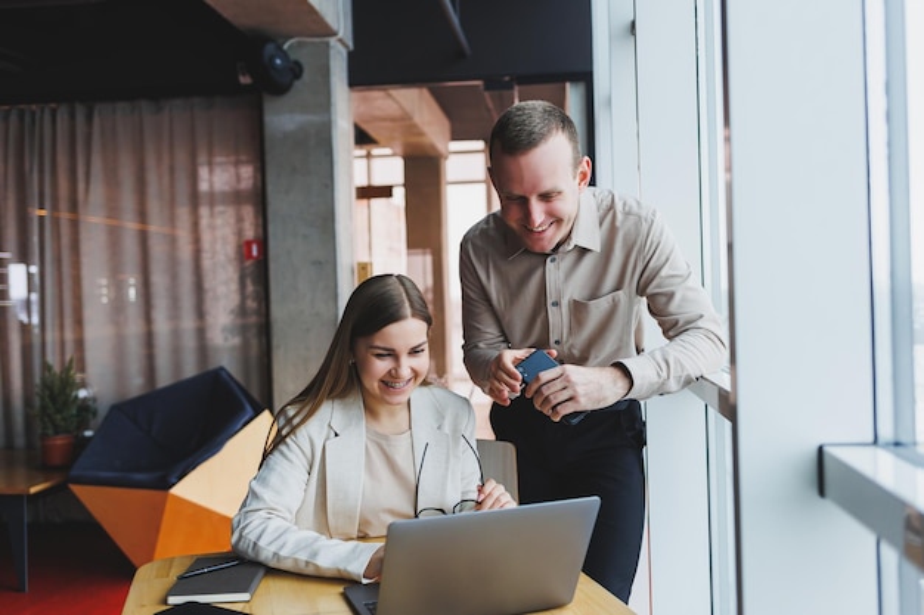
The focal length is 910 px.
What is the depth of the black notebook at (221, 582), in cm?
172.3
